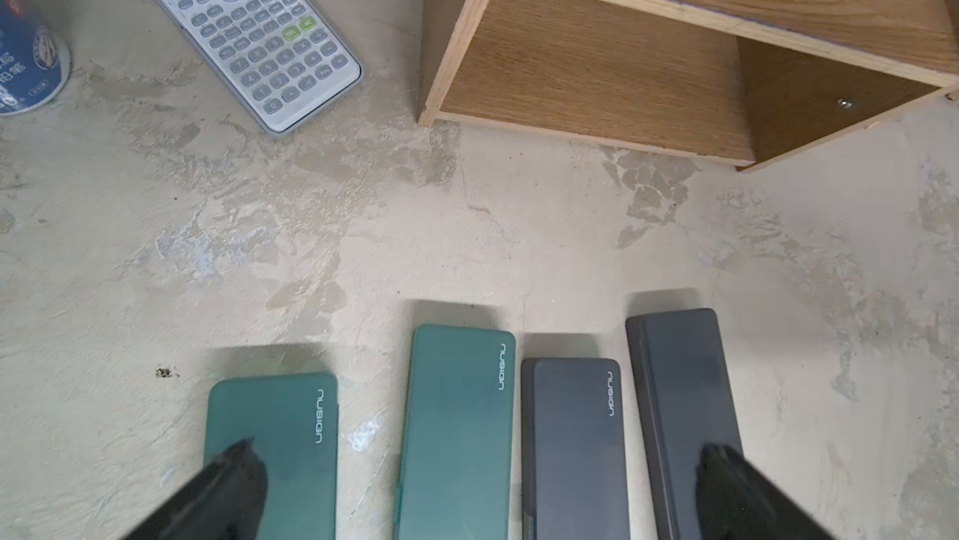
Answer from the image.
Is the black case located at (575, 459) on the gripper's right or left side?
Options: right | left
Answer: right
Could you tell me the side and height adjustment to line the gripper up with the white calculator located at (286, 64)?
Options: right: 14 cm; up: 3 cm | left: 14 cm; up: 3 cm | right: 14 cm; down: 3 cm | left: 14 cm; down: 3 cm
Answer: left: 14 cm; up: 3 cm
How far does the hand need to go straight ahead to be even with the black case located at (575, 459)?
Options: 13 cm | 25 cm
Answer: 13 cm
Would the gripper still be short of the white calculator after advancing 30 cm in the direction it points?
Options: No | Yes
Answer: No
